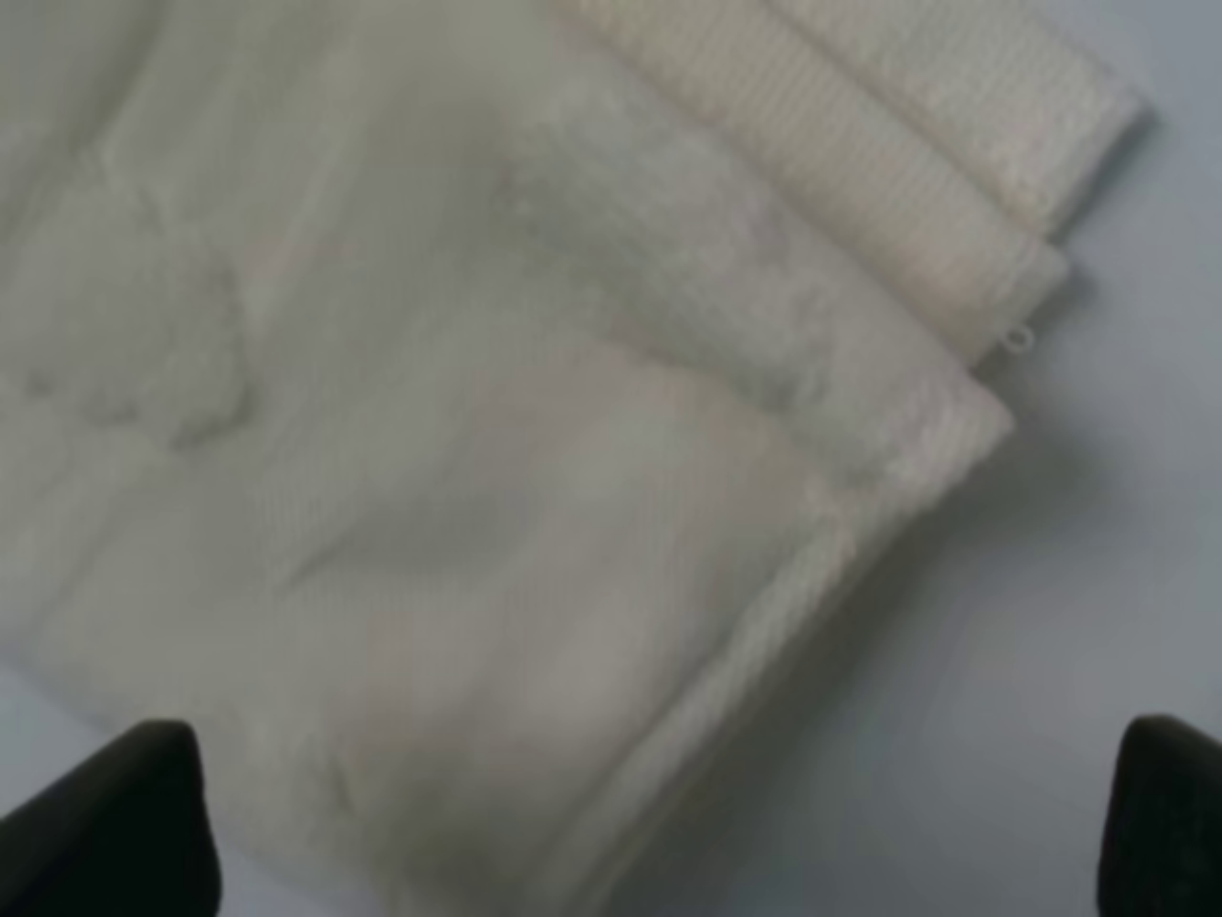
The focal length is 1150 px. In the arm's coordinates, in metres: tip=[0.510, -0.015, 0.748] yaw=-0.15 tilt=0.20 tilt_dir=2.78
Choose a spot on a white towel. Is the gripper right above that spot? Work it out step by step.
White towel: pixel (1012, 100)
Spot straight below the gripper: (669, 698)
Offset right in the picture ≈ 0.032 m
Offset up in the picture ≈ 0.064 m
Picture right, in the arm's axes = (cos(yaw), sin(yaw)) = (cos(-0.15), sin(-0.15)) = (0.989, -0.149)
Picture up, in the arm's axes = (-sin(yaw), cos(yaw)) = (0.149, 0.989)
Move = offset right · picture right + offset up · picture up = 0.032 · (0.989, -0.149) + 0.064 · (0.149, 0.989) = (0.041, 0.059) m
Target = tip + move = (0.510, -0.015) + (0.041, 0.059) = (0.551, 0.044) m
Length of the move = √(0.041² + 0.059²) = 0.072 m
Lined up (within 0.02 m)? 0.072 ≥ 0.02, so no
